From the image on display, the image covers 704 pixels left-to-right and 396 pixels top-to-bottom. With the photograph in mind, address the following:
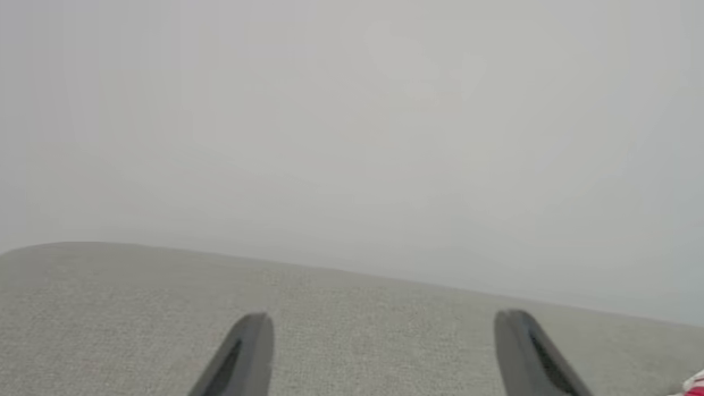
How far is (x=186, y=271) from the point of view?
1.566 feet

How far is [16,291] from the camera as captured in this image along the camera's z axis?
43.9 cm

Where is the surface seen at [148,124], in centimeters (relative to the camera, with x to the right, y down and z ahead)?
(-21.3, -7.6, 60.5)

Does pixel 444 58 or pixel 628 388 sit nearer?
pixel 628 388

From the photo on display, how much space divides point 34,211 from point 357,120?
375 millimetres

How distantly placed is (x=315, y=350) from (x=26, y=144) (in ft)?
1.392

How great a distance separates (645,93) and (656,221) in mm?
161

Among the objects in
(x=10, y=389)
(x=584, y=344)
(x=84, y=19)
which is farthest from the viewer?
(x=84, y=19)

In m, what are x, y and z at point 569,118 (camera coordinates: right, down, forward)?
(0.239, -0.087, 0.606)

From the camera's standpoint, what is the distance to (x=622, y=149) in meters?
0.620

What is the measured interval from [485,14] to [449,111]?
0.103m

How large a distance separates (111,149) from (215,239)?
14.5 centimetres

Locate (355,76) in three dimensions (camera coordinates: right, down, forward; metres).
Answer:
(0.005, -0.124, 0.588)

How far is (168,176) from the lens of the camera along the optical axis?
62.5cm

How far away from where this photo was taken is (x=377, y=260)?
664 millimetres

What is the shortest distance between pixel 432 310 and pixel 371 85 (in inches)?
10.18

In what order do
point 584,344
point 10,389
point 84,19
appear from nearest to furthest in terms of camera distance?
point 10,389
point 584,344
point 84,19

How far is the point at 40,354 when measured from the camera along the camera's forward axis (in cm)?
36.2

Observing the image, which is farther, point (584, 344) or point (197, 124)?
point (197, 124)

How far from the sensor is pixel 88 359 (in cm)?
35.9

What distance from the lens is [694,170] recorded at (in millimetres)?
629

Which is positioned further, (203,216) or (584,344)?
(203,216)

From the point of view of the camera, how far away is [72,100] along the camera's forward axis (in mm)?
595
